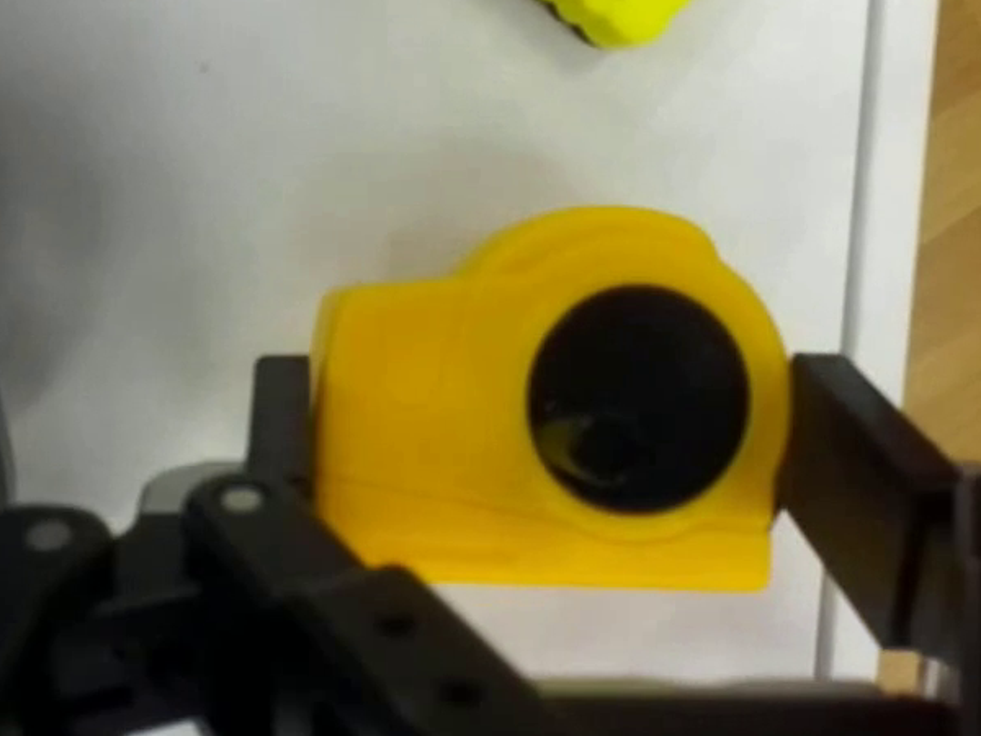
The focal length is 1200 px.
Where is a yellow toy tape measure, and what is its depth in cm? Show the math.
Position in the image: (550, 390)
Edges: (547, 583), (556, 213)
Span in the image = √((556 - 547)² + (583 - 213)²) = 370 px
Real span ≈ 5.0 cm
Depth = focal length × real span / span in the image = 1200 × 5.0 / 370 = 16.2 cm
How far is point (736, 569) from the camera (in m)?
0.164
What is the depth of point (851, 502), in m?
0.144
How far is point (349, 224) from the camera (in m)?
0.196
